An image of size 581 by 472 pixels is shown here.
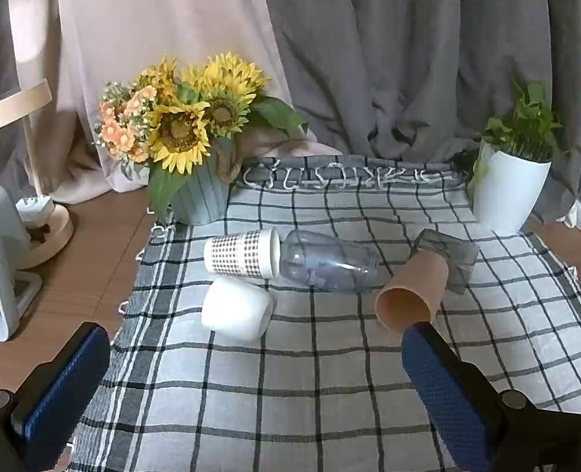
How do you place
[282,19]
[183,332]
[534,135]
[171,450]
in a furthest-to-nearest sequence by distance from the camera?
[282,19]
[534,135]
[183,332]
[171,450]

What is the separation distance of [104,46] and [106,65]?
3.5cm

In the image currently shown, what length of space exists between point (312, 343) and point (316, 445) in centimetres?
12.7

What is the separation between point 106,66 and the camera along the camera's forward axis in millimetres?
501

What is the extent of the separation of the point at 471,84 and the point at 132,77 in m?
0.641

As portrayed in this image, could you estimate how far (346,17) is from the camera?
49.2 cm

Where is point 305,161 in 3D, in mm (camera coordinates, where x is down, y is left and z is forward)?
(-144, -30, 686)

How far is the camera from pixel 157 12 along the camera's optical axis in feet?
1.574

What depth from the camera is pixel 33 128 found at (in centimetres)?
55.6

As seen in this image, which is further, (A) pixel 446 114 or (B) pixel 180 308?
(A) pixel 446 114

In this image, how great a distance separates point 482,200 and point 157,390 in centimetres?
58.6

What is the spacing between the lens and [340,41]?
52.4 centimetres

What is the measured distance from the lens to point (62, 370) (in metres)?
0.074

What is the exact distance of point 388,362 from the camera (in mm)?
376

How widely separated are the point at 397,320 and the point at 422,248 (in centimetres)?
11.0

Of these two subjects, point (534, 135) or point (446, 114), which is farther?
point (446, 114)

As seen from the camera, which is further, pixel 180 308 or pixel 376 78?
pixel 376 78

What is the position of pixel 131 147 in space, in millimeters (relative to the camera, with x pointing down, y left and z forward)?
(-109, 196, 401)

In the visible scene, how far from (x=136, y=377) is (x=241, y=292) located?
0.155m

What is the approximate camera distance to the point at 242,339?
401mm

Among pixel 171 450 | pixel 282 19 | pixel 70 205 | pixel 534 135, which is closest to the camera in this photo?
pixel 171 450

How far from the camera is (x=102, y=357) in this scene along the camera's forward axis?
0.311 feet

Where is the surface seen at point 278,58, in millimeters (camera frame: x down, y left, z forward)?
(-340, 16, 622)
